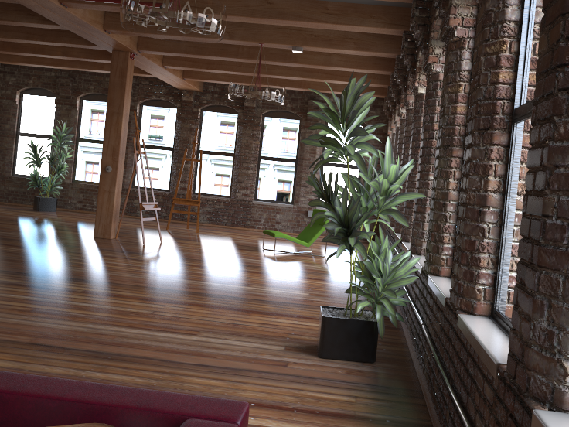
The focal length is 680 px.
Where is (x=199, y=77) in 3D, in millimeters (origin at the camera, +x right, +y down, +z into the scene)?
(-1755, -2790, 14024)

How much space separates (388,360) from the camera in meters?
5.14

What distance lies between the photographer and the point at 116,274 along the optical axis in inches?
309

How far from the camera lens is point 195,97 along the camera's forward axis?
15.9 metres

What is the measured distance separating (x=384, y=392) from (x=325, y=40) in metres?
6.13

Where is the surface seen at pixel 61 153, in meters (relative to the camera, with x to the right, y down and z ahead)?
(-5.29, -1.43, 16.39)

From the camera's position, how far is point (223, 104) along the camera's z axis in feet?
52.1

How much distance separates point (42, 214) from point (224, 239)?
4.29 m

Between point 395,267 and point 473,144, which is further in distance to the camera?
point 395,267

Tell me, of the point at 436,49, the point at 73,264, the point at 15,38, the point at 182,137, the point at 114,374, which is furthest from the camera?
the point at 182,137

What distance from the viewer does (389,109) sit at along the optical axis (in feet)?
44.8

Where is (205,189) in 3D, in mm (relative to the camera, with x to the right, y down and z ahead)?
(-1865, -579, 16211)

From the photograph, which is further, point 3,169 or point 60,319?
point 3,169

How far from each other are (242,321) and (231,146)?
34.3ft

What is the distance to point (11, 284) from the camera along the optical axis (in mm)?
6719

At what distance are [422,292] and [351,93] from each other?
1.60m

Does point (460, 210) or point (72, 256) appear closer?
point (460, 210)

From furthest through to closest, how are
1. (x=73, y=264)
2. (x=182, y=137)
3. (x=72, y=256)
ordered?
(x=182, y=137) → (x=72, y=256) → (x=73, y=264)

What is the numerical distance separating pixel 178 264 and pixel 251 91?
8.23 feet

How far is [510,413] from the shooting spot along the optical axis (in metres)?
2.27

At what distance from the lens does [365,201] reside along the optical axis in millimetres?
5329

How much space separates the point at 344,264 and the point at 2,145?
9.78 metres

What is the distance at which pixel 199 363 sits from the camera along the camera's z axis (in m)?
4.62
